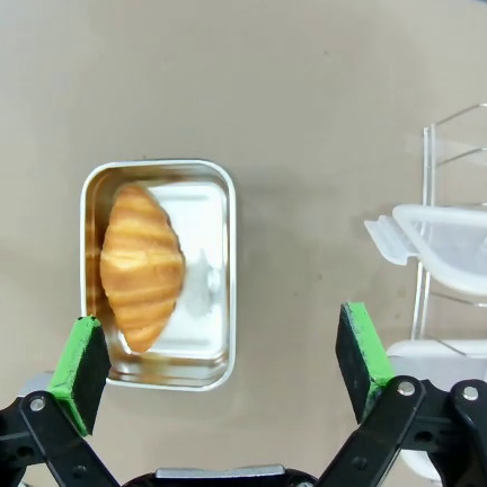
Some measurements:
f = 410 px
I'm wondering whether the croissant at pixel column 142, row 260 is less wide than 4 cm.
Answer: No
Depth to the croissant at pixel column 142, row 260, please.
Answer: 32.8 cm
